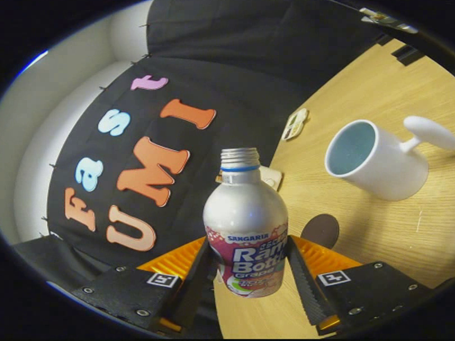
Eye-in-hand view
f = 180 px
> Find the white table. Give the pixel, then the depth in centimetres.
This photo doesn't show any white table.
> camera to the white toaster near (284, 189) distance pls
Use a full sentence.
I can't see the white toaster here.
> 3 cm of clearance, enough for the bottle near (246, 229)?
no
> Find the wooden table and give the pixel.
(384, 235)
